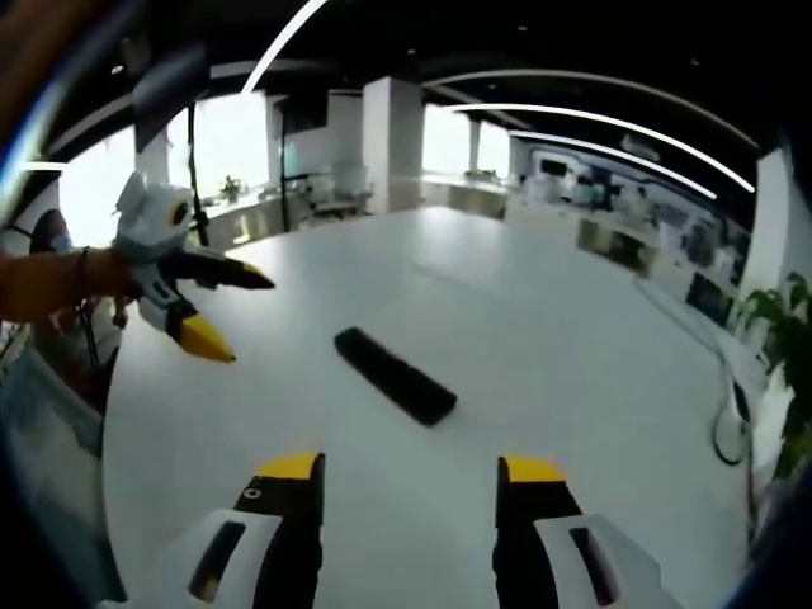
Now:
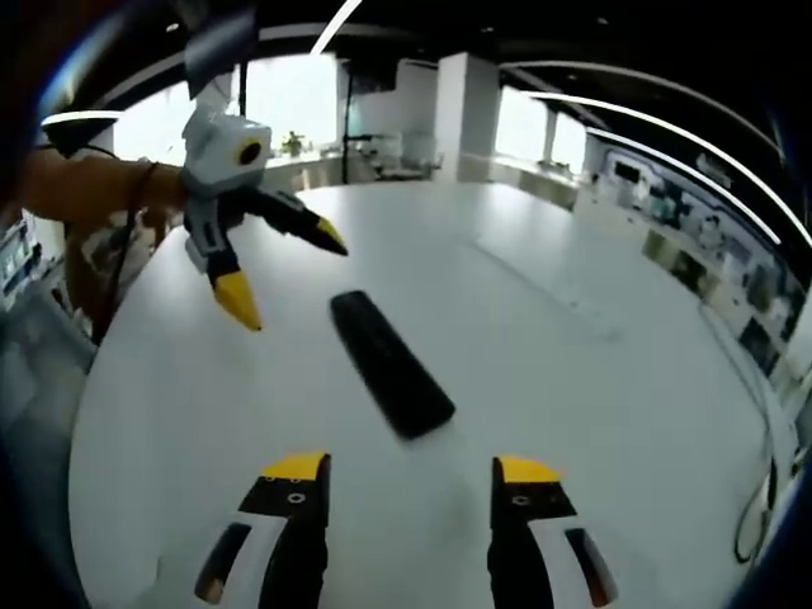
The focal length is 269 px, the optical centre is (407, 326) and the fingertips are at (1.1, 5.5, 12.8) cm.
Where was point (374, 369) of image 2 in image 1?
[384, 380]
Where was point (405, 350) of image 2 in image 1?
[403, 363]
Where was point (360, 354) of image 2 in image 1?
[371, 373]
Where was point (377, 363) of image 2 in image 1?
[385, 376]
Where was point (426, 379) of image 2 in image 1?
[429, 381]
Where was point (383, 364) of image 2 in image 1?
[393, 377]
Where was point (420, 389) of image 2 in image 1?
[426, 389]
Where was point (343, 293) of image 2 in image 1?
[342, 332]
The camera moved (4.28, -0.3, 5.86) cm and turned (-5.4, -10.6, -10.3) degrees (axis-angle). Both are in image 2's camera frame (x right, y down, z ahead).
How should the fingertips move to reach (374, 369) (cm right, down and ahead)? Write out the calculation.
In image 1: (384, 380)
Lens distortion: small
With the camera's turn undone = (384, 380) rotated by (5.4, 10.6, 10.3) degrees = (427, 354)
Shift in x = 427 - 374 = 53 px
Pixels from centre = 427 - 407 = 20 px
Depth = (focal length · move right - pixels from centre · move ahead) / shift = (269 · 4.28 - 20 · 5.86) / 53 = (1151.32 - 117.2) / 53 = 1034.12 / 53 = 19.5 cm
Right of the camera = (x - centre x) · depth / focal length = (374 - 407) · 19.5 / 269 = -2.4 cm
Down from the camera = (y - centre y) · depth / focal length = (369 - 326) · 19.5 / 269 = 3.1 cm
From the fingertips = (right, down, depth) - fingertips = (-2.4, 3.1, 19.5) - (1.1, 5.5, 12.8) = (-3.5, -2.4, 6.7) cm
Would closing now pinch that exact spot? no
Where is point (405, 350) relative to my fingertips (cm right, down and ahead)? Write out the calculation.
In image 1: (403, 363)
Lens distortion: small
With the camera's turn undone = (403, 363) rotated by (5.4, 10.6, 10.3) degrees = (448, 341)
Shift in x = 448 - 405 = 43 px
Pixels from centre = 448 - 407 = 41 px
Depth = (focal length · move right - pixels from centre · move ahead) / shift = (269 · 4.28 - 41 · 5.86) / 43 = (1151.32 - 240.26) / 43 = 911.06 / 43 = 21.2 cm
Right of the camera = (x - centre x) · depth / focal length = (405 - 407) · 21.2 / 269 = -0.2 cm
Down from the camera = (y - centre y) · depth / focal length = (350 - 326) · 21.2 / 269 = 1.9 cm
From the fingertips = (right, down, depth) - fingertips = (-0.2, 1.9, 21.2) - (1.1, 5.5, 12.8) = (-1.3, -3.6, 8.4) cm
Would closing now pinch that exact spot? no
